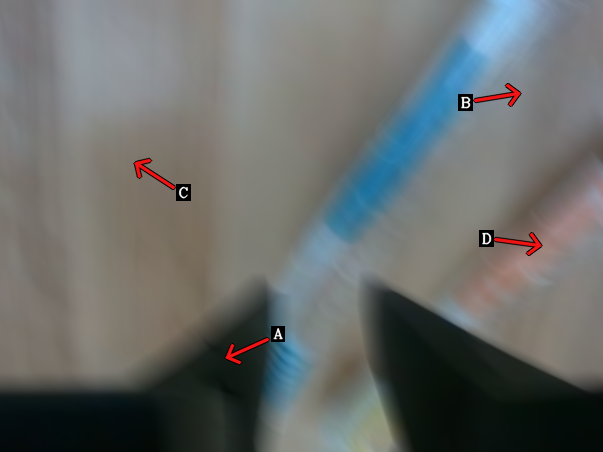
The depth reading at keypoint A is 6.5 centimetres.
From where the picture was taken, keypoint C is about 11.3 centimetres away.
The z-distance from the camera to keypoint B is 11.9 centimetres.
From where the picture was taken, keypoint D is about 13.3 centimetres away.
